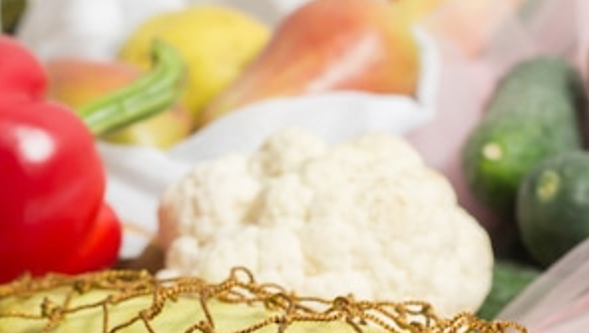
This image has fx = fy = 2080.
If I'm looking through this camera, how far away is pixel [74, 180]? 60.7 cm
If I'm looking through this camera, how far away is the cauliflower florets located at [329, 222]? 59.5 cm
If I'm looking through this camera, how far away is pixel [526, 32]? 75.2 cm
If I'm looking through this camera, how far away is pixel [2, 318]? 54.7 cm
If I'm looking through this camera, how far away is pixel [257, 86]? 71.8 cm
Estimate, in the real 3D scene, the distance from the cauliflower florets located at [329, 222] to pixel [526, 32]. 18.6 cm
